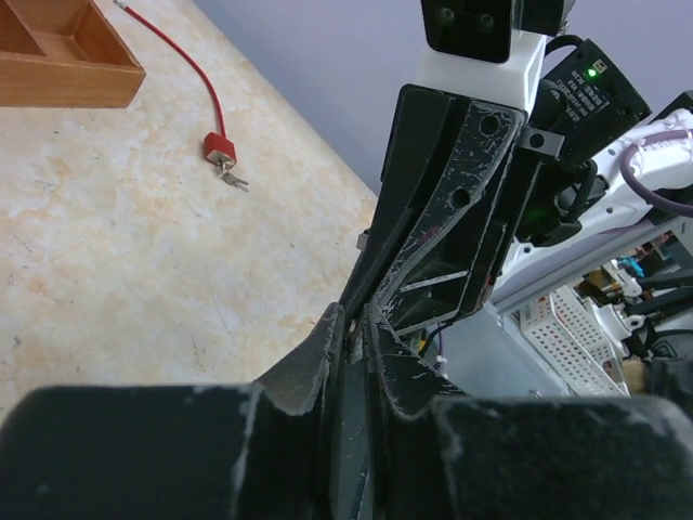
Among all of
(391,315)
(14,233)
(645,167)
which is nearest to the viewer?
(391,315)

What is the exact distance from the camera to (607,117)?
0.23 meters

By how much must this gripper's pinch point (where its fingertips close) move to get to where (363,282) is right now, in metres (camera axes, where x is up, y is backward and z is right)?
(0.011, -0.021, 0.004)

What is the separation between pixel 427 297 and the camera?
0.692ft

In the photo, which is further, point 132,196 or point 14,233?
point 132,196

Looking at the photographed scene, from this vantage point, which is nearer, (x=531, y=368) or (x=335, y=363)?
(x=335, y=363)

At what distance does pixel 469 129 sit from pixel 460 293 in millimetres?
78

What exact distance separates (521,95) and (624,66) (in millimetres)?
548

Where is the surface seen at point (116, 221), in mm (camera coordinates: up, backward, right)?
(33, -349, -196)

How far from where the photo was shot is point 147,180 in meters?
0.40

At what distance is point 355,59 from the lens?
683 mm

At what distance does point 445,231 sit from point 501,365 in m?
0.64

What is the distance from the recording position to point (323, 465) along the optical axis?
5.5cm

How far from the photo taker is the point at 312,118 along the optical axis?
744 mm

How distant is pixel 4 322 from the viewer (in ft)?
0.84

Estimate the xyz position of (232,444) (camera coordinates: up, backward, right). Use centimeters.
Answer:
(-1.4, -3.1, -0.9)

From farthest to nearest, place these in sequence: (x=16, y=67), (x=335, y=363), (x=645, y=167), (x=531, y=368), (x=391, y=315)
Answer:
(x=531, y=368) → (x=645, y=167) → (x=16, y=67) → (x=391, y=315) → (x=335, y=363)

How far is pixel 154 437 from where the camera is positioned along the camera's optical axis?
0.03 m

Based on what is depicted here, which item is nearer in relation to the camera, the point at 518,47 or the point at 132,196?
the point at 518,47

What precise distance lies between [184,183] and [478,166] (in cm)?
33.8

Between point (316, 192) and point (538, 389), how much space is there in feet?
1.86

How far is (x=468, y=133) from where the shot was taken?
0.586ft

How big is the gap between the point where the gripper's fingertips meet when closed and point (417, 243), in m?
0.04

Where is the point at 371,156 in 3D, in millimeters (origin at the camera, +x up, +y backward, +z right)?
(186, -755, 35)

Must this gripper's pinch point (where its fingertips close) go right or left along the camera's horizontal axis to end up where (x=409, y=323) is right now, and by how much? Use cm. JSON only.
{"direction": "right", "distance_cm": 2.5}

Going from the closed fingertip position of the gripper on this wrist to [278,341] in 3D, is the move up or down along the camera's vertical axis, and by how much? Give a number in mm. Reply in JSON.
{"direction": "down", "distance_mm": 59}

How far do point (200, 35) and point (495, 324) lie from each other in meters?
0.71
